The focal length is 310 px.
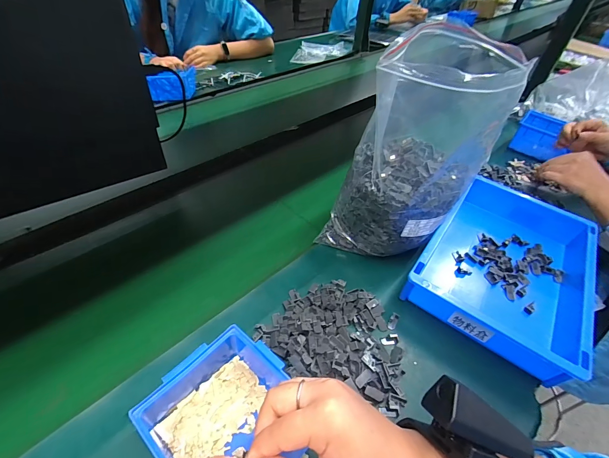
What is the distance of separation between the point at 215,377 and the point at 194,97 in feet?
2.769

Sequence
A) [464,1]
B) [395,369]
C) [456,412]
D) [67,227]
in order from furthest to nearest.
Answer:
[464,1] > [67,227] > [395,369] > [456,412]

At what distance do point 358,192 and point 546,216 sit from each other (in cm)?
36.8

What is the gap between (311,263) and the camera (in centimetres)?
48.7

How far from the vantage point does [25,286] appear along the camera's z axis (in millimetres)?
418

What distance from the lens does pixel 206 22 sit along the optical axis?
116.2cm

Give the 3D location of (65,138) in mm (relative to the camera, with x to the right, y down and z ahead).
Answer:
(-379, -144, 486)

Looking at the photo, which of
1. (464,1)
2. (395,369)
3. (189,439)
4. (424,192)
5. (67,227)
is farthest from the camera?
(464,1)

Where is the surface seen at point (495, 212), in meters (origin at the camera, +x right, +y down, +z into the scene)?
(0.363, -0.031, 0.581)

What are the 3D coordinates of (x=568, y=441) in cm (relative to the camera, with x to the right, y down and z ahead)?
(91.1, 73.0, 105.7)

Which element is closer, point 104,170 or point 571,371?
point 571,371

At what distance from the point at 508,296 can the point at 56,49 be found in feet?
2.391

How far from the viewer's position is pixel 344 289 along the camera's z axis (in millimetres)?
454

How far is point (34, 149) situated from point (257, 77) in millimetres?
788

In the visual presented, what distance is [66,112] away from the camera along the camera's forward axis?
0.466 meters

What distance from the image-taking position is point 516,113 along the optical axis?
36.74 inches

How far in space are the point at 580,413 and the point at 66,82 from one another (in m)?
1.624

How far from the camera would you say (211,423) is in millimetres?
315

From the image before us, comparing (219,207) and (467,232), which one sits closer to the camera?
(467,232)

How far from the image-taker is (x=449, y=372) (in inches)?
15.81

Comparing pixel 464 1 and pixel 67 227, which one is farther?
pixel 464 1

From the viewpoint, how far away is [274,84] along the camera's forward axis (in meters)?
1.054

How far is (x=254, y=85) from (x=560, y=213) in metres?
0.927
